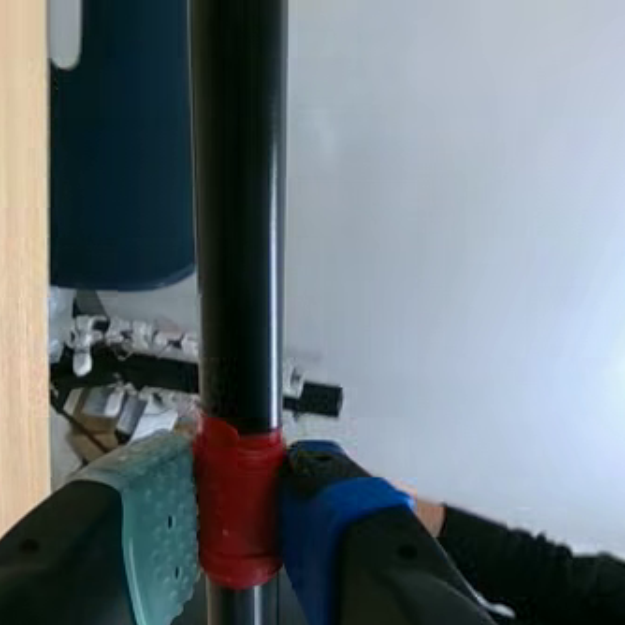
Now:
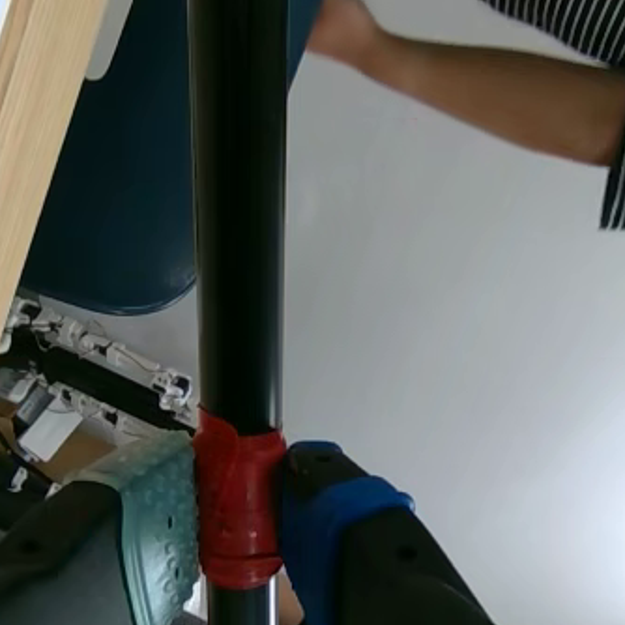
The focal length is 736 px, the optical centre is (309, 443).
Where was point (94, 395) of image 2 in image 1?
[182, 389]
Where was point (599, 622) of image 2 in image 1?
out of view
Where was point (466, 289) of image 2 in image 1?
[514, 174]
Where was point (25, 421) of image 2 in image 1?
[126, 432]
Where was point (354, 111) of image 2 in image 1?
[348, 26]
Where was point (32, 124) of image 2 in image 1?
[10, 118]
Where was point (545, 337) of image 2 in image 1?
[611, 199]
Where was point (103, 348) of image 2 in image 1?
[177, 342]
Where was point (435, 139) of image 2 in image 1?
[438, 27]
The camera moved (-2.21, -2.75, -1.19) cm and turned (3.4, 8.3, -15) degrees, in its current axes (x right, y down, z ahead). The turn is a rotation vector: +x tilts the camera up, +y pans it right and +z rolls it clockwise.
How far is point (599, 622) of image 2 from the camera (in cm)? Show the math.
Match in image 1: out of view, so can't triangulate
Estimated depth ≈ 202.9 cm
